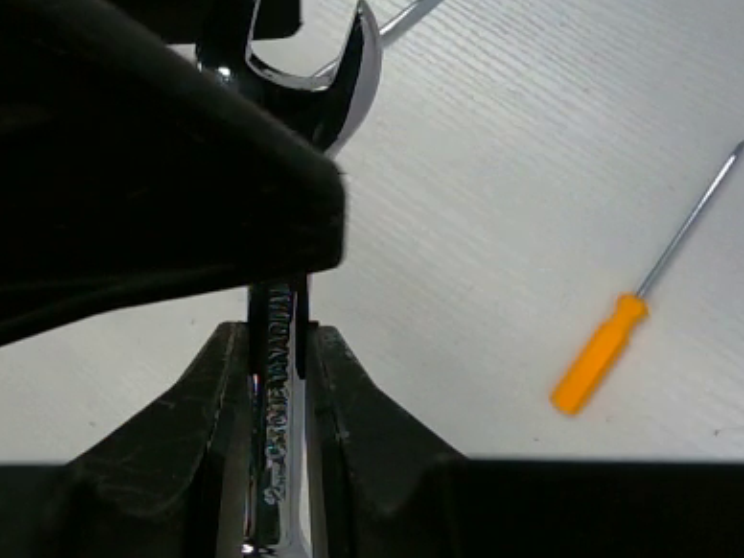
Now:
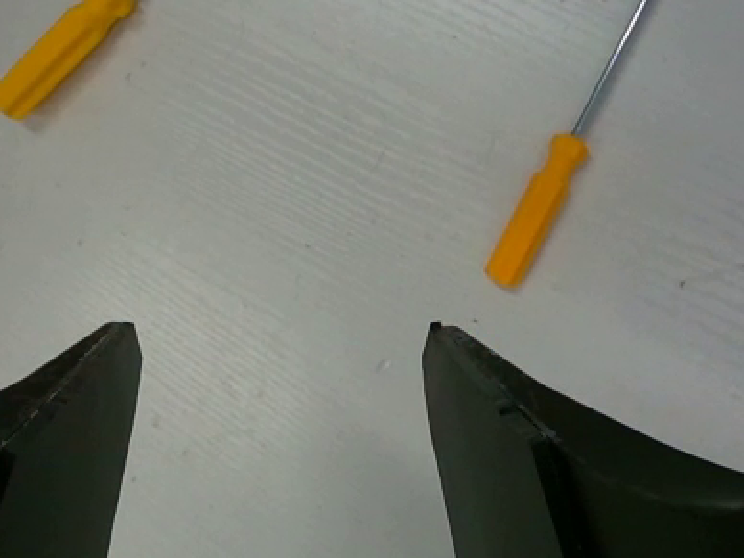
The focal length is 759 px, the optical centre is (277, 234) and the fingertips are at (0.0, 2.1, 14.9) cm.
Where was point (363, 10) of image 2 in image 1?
[469, 166]
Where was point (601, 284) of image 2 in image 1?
[647, 422]
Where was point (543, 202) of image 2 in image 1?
[606, 348]
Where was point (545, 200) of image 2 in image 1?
[608, 346]
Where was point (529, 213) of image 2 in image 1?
[594, 356]
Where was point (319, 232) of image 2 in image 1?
[405, 343]
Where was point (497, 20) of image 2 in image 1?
[582, 192]
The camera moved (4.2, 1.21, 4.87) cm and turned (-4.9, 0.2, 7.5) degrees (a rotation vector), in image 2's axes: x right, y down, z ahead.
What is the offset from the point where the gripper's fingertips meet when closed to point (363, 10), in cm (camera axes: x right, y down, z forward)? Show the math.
Same point in image 1: (469, 166)
Lens distortion: small
With the camera's turn undone = (469, 166) rotated by (4.9, -0.2, -7.5) degrees = (454, 75)
Disparity in x = 454 − 363 = 91 px
Pixels from centre = 454 − 277 = 177 px
Depth = (focal length × move right − pixels from centre × move ahead) / disparity = (759 × 4.2 − 177 × 4.87) / 91 = (3187.8 − 861.99) / 91 = 2325.81 / 91 = 25.6 cm
Right of the camera = (x − centre x) × depth / focal length = (363 − 277) × 25.6 / 759 = 2.9 cm
Down from the camera = (y − centre y) × depth / focal length = (10 − 234) × 25.6 / 759 = -7.6 cm
From the fingertips = (right, down, depth) − fingertips = (2.9, -7.6, 25.6) − (0.0, 2.1, 14.9) = (2.9, -9.7, 10.7) cm
Would the fingertips close on that exact spot? no
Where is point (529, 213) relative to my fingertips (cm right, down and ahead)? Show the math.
Same point in image 1: (594, 356)
Lens distortion: small
With the camera's turn undone = (594, 356) rotated by (4.9, -0.2, -7.5) degrees = (597, 249)
Disparity in x = 597 − 529 = 68 px
Pixels from centre = 597 − 277 = 320 px
Depth = (focal length × move right − pixels from centre × move ahead) / disparity = (759 × 4.2 − 320 × 4.87) / 68 = (3187.8 − 1558.4) / 68 = 1629.4 / 68 = 24.0 cm
Right of the camera = (x − centre x) × depth / focal length = (529 − 277) × 24.0 / 759 = 8.0 cm
Down from the camera = (y − centre y) × depth / focal length = (213 − 234) × 24.0 / 759 = -0.7 cm
From the fingertips = (right, down, depth) − fingertips = (8.0, -0.7, 24.0) − (0.0, 2.1, 14.9) = (8.0, -2.8, 9.1) cm
Would the fingertips close on that exact spot? no
